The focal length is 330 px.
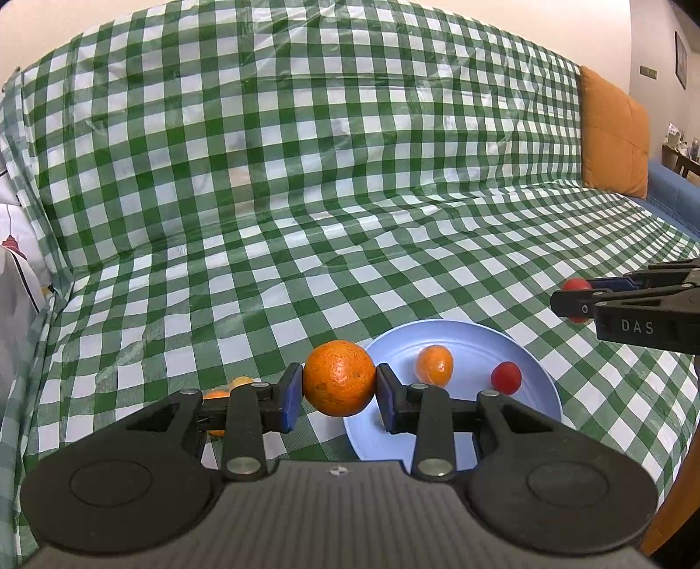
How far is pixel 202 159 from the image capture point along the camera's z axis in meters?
0.452

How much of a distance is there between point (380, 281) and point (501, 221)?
1.076ft

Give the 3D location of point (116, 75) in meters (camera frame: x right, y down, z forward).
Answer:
(-0.357, -0.344, 0.332)

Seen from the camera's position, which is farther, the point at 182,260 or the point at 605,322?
the point at 182,260

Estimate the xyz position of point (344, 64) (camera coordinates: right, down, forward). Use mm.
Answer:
(6, -406, 476)

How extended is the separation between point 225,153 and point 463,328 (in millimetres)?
431

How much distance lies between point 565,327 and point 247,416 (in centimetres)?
41.8

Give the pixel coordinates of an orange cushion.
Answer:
[613,135]

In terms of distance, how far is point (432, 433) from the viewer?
0.072 metres

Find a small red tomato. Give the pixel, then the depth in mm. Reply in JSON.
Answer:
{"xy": [506, 377], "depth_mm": 270}

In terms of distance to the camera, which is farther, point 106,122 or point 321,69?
point 321,69

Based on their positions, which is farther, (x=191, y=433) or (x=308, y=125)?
(x=308, y=125)

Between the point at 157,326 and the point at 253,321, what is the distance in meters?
0.121

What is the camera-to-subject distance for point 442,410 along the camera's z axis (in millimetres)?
84

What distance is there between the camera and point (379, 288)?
16.03 inches

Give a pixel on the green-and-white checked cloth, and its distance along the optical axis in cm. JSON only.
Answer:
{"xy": [306, 174], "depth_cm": 53.6}

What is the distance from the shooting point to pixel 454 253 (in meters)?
0.469

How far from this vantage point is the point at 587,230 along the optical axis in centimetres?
57.1

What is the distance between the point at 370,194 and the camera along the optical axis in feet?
1.982

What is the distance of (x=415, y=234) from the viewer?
0.505 meters
